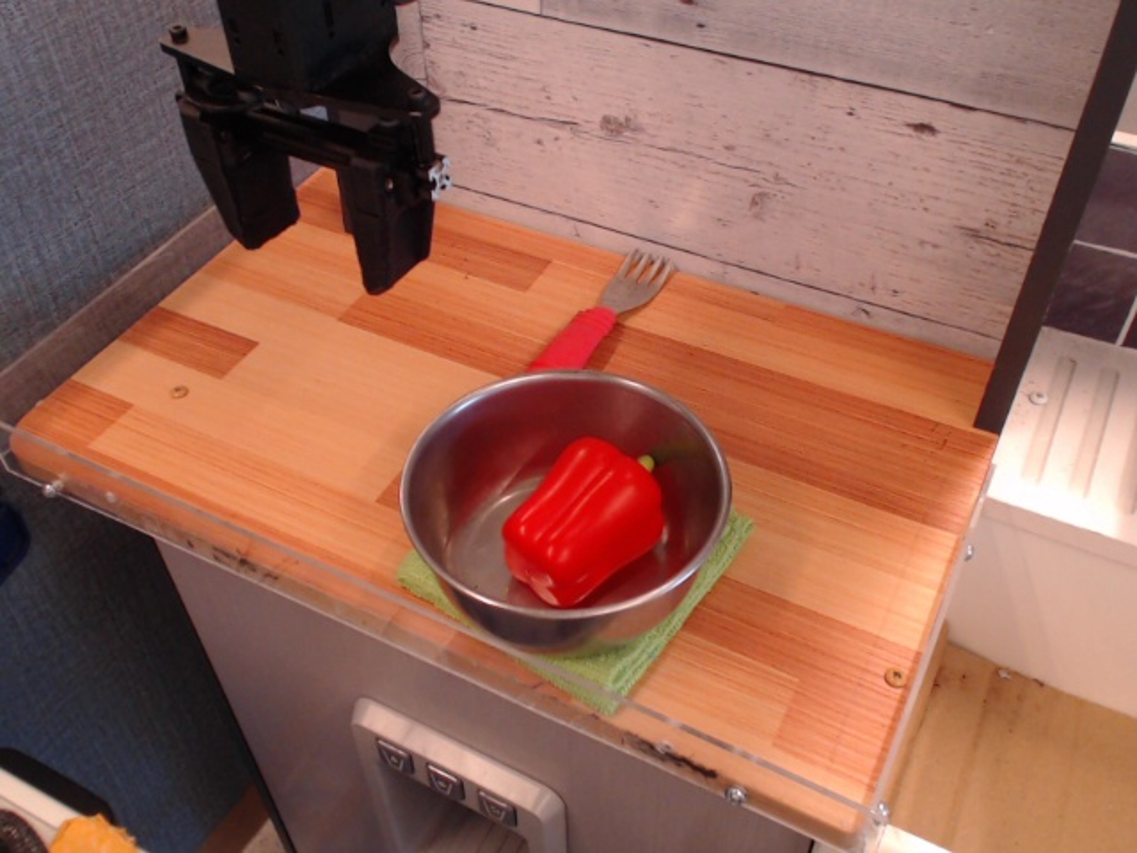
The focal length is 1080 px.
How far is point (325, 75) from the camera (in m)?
0.312
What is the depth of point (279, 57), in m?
0.302
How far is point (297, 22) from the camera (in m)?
0.296
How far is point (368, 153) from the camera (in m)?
0.310
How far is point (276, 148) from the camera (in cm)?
33.8
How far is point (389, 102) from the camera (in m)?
0.301
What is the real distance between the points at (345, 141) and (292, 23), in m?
0.038
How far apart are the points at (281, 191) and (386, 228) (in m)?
0.070
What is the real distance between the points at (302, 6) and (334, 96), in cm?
2.5
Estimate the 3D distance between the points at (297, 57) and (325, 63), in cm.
1.1
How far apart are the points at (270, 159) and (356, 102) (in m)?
0.072
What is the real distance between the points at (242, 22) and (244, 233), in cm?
8.0
